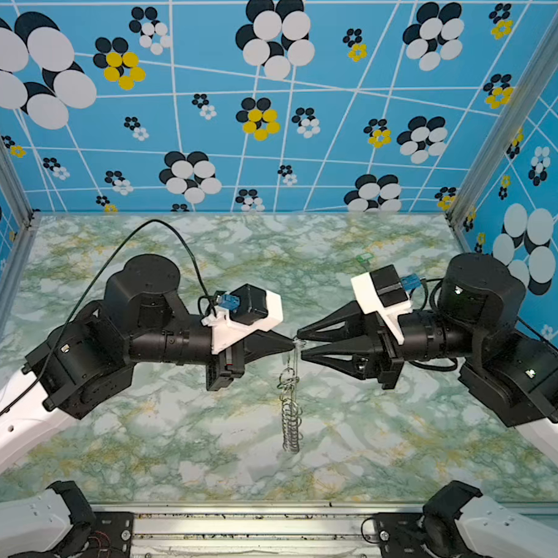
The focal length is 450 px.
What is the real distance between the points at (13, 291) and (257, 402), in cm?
63.6
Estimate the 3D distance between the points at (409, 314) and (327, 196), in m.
0.743
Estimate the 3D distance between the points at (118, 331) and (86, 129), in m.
0.754
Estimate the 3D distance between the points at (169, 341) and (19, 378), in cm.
15.0
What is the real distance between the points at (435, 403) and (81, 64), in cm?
100.4
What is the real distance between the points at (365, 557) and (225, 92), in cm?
91.9
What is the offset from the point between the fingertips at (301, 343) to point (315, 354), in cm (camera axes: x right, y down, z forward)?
1.3, 0.9, -1.7
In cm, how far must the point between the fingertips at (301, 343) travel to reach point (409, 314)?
12.7
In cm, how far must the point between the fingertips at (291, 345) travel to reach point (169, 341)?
15.2
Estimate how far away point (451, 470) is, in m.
0.819
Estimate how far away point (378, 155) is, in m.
1.120
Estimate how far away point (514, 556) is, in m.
0.563
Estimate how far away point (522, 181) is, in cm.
100.7
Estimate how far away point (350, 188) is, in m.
1.197
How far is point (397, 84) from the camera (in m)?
0.978
